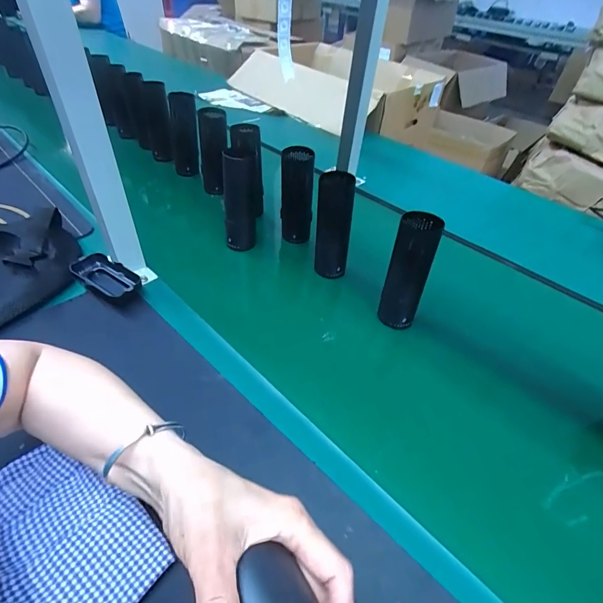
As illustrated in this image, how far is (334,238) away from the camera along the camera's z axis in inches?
22.69

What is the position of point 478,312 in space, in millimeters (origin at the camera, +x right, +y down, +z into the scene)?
(267, 17, 537)

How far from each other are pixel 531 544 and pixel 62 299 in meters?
0.71

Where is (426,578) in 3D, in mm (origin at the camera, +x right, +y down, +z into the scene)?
(109, 241, 311)

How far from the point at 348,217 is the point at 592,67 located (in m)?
1.49

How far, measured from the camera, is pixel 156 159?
94.2 cm

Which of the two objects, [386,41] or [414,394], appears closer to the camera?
[414,394]

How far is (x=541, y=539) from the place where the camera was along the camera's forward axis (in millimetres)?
443

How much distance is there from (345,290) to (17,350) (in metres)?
0.49

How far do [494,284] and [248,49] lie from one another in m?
1.46

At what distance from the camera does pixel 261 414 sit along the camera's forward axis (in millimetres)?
409

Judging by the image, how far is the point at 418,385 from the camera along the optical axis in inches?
21.77

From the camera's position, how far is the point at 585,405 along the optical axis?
1.552 feet

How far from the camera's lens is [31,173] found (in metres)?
0.83

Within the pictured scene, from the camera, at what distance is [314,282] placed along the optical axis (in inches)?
27.99

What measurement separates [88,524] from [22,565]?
1.93 inches

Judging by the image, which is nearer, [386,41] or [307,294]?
[307,294]

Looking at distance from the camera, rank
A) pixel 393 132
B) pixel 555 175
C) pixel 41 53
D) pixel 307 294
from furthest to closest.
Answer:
pixel 555 175
pixel 393 132
pixel 307 294
pixel 41 53

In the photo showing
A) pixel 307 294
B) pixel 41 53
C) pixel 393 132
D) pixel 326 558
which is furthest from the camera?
pixel 393 132

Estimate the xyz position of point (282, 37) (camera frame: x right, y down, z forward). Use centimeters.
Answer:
(-5.5, -75.8, 102.4)

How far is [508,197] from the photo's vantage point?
930 millimetres

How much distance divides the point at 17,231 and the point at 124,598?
569 millimetres

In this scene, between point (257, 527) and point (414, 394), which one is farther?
point (414, 394)
